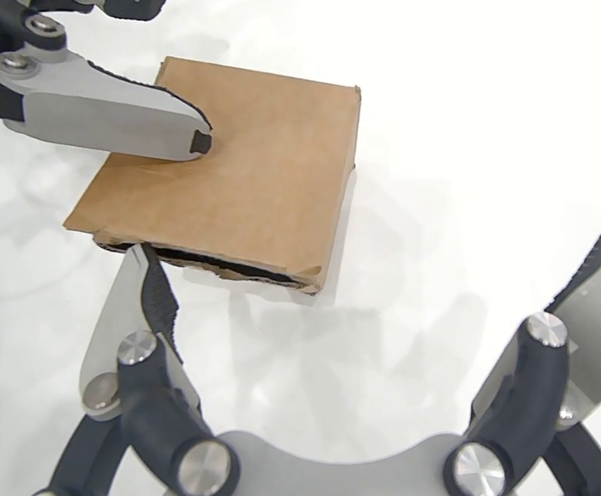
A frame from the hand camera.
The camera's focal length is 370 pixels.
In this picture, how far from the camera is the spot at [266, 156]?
Maybe 123 millimeters.
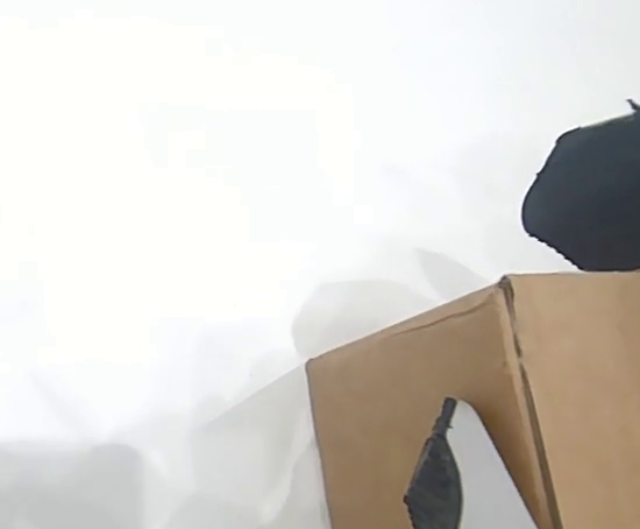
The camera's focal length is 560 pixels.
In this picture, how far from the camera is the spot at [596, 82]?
Maybe 313 millimeters.
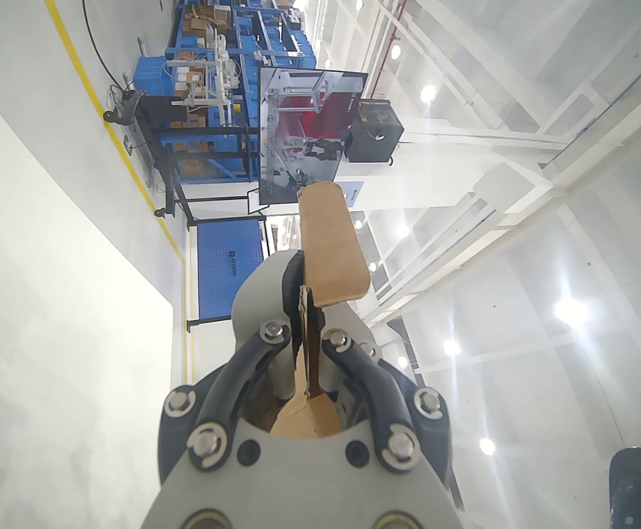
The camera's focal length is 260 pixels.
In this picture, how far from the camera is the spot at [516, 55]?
Maybe 3404 millimeters.
